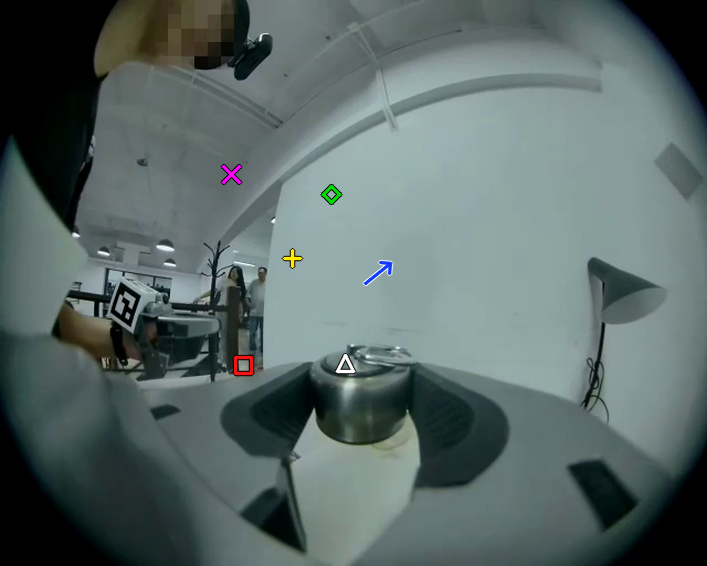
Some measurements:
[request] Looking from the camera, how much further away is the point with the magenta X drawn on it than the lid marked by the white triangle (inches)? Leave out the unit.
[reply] 108.1
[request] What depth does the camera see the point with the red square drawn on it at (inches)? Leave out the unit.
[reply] 88.4
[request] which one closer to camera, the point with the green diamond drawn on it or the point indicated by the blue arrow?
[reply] point indicated by the blue arrow
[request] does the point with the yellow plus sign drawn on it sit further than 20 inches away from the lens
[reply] yes
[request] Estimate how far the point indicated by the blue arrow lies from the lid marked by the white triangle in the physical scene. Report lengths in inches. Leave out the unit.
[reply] 22.1
